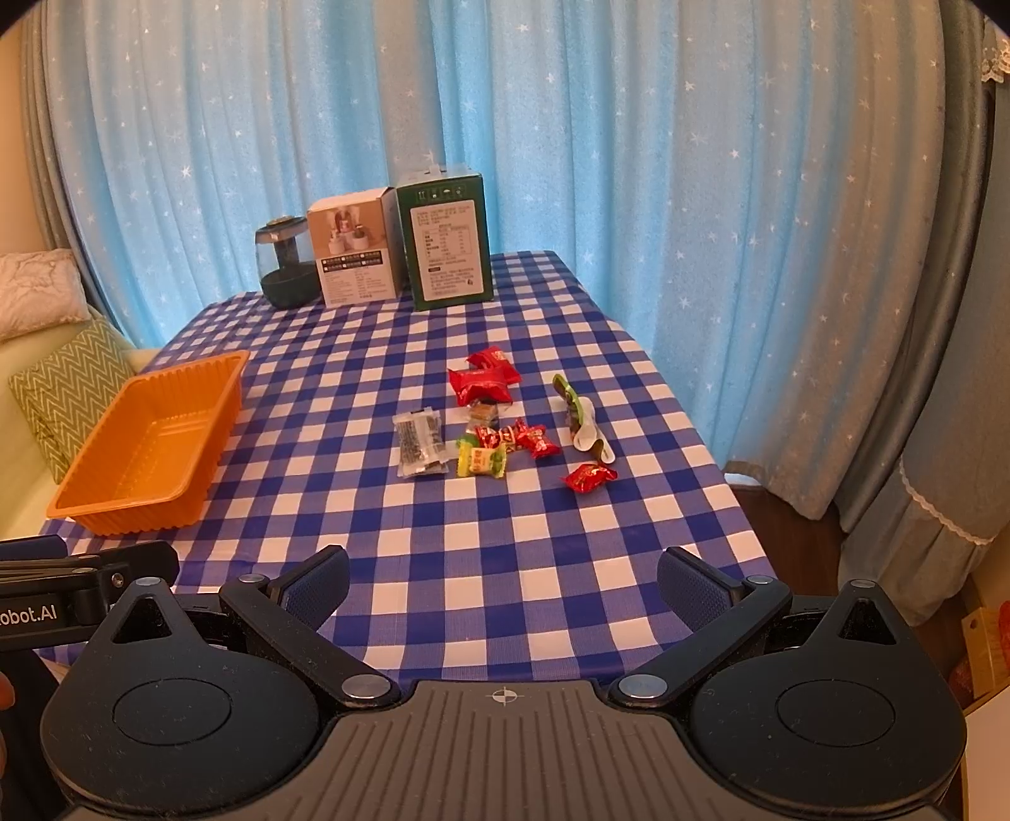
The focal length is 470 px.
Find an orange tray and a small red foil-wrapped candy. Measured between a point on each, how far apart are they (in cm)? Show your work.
Orange tray: at (145, 466), depth ≈ 47.1 cm
Small red foil-wrapped candy: at (485, 383), depth ≈ 50.3 cm
Difference in the image plane ≈ 44.3 cm
Depth difference = 50.3 - 47.1 = 3.2 cm
Total distance = sqrt(difference in the image plane^2 + depth difference^2) = sqrt(44.3^2 + 3.2^2) = 44.4 cm
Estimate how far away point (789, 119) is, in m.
0.674
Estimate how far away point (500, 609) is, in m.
0.321
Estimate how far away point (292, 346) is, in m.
0.673
